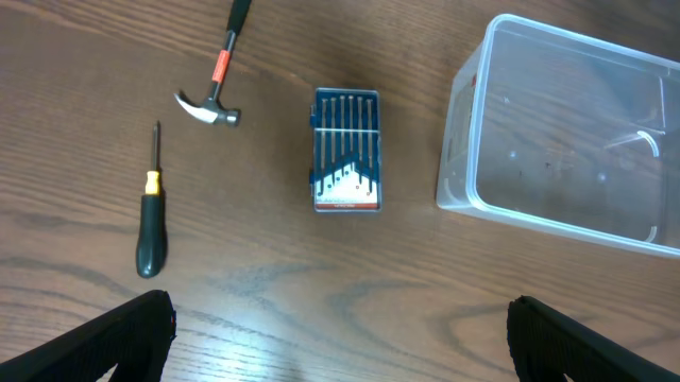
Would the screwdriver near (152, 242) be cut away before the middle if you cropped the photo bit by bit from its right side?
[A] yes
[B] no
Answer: B
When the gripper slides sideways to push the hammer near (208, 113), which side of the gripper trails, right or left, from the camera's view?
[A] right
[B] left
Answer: A
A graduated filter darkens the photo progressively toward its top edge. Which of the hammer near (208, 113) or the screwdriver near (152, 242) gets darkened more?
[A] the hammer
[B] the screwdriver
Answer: A
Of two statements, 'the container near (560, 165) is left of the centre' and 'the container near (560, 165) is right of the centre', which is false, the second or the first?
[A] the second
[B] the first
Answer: B
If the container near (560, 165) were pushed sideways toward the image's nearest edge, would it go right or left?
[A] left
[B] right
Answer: B
